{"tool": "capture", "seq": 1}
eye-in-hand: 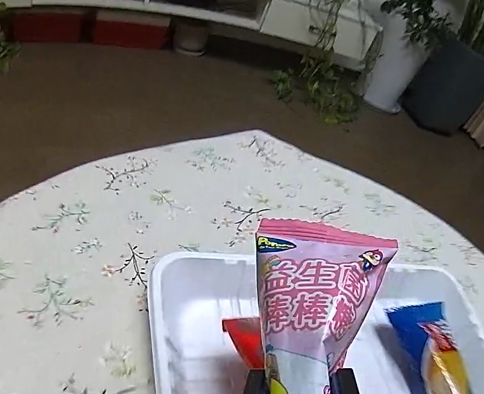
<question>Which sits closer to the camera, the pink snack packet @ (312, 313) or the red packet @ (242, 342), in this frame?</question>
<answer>the pink snack packet</answer>
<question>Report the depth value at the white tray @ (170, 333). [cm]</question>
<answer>25.1 cm</answer>
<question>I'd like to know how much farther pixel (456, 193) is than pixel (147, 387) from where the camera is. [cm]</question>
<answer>143.1 cm</answer>
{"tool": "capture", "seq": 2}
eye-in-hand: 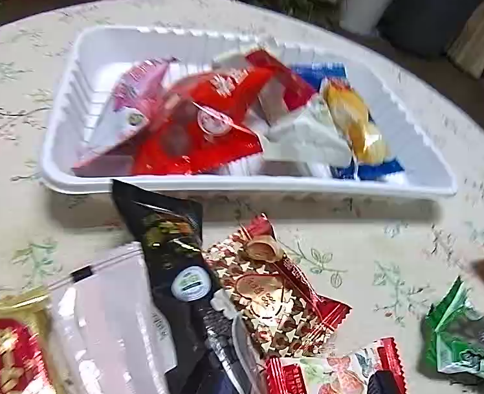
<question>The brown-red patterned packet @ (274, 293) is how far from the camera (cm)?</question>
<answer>19.8 cm</answer>
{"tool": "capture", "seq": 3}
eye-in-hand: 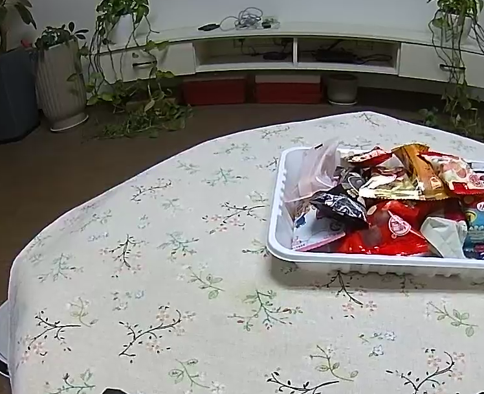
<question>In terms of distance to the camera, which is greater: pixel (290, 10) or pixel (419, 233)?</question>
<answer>pixel (290, 10)</answer>
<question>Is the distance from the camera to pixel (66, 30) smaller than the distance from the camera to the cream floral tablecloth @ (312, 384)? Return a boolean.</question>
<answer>false</answer>
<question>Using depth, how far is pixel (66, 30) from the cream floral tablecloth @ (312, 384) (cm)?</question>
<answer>219.4 cm</answer>
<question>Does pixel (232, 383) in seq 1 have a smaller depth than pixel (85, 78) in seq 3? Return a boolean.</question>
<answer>true</answer>
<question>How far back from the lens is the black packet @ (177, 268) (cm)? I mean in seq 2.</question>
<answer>17.1 cm</answer>
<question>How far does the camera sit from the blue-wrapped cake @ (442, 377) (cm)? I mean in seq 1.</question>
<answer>25.3 cm</answer>
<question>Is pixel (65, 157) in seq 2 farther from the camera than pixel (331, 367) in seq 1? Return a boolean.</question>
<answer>true</answer>
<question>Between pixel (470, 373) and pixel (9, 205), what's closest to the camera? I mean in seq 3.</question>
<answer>pixel (470, 373)</answer>
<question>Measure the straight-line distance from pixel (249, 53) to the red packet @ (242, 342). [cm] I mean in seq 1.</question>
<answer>189.2 cm</answer>
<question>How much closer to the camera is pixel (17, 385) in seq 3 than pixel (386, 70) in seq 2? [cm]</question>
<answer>23.8 cm</answer>
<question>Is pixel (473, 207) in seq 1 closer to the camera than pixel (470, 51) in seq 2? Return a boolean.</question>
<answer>true</answer>
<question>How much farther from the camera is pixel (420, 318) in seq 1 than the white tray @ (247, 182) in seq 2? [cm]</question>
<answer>7.3 cm</answer>
